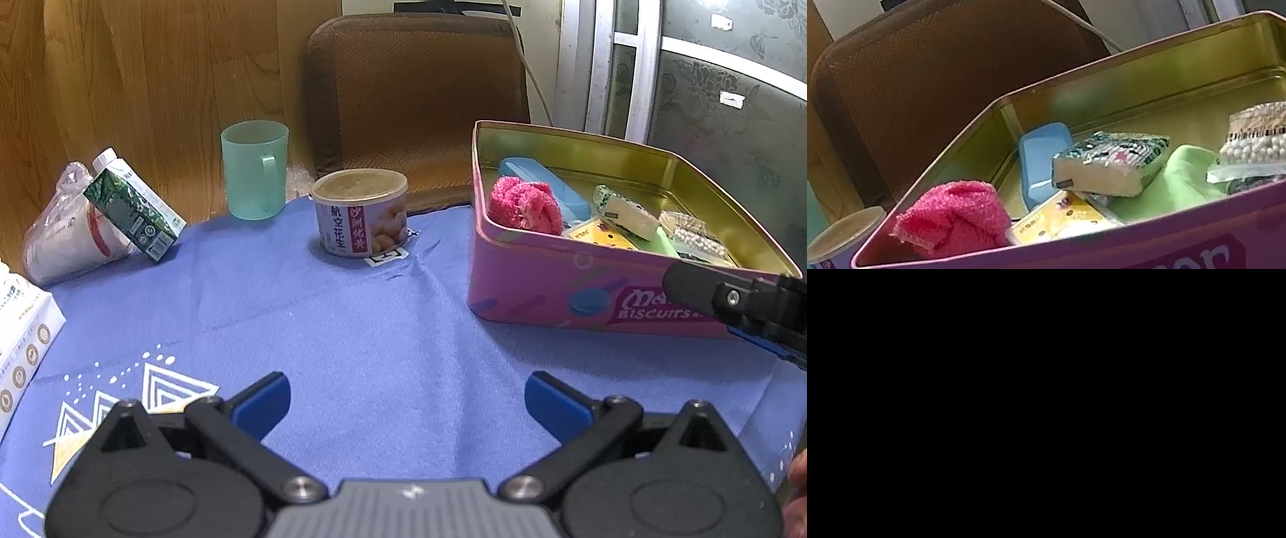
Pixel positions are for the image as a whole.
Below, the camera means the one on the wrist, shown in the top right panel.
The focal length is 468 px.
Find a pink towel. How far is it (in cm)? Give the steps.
Location: (953, 218)
Endpoints: (891, 230), (1005, 209)
Apparent span = sqrt((1005 - 891)**2 + (230 - 209)**2) = 116 px
Actual span ~ 7.1 cm
Distance from the camera = focal length * actual span / apparent span = 468 * 7.1 / 116 = 28.6 cm
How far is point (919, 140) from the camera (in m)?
0.566
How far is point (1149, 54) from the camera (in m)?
0.423
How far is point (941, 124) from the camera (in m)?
0.567
